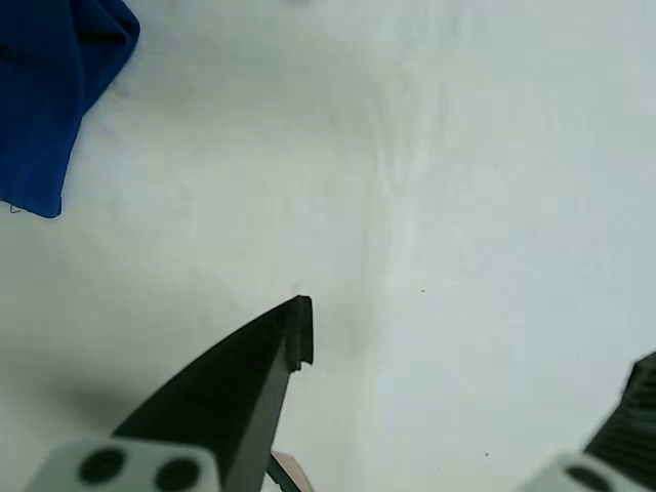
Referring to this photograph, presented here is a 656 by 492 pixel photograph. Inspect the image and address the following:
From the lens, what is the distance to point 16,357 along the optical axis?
0.240 metres

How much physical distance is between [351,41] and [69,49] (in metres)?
0.102

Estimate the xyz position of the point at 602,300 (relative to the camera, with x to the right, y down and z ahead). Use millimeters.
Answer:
(124, 28, 208)

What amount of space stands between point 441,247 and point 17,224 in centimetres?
18.6

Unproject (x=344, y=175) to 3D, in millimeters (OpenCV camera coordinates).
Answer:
(9, -26, 189)

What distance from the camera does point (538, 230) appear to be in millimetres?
195

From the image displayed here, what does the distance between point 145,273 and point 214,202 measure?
0.050 m

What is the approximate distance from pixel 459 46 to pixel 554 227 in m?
0.084

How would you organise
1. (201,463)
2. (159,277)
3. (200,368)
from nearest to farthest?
1. (201,463)
2. (200,368)
3. (159,277)

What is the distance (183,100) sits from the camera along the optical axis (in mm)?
180

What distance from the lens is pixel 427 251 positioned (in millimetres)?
202

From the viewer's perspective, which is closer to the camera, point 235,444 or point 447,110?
point 235,444

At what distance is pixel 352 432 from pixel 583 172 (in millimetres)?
169

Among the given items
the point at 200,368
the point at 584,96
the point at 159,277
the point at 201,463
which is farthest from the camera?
the point at 159,277

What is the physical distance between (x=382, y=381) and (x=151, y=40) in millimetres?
183

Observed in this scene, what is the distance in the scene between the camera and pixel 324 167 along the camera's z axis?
0.618 feet

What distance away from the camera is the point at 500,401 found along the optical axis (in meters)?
0.235

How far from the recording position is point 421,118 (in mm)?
178

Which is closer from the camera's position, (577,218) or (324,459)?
(577,218)

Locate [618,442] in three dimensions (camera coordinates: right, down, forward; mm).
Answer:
(51, 35, 79)

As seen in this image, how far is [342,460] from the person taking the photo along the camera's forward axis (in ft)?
0.852

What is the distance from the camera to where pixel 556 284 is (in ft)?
0.674

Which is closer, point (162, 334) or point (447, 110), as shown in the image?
point (447, 110)
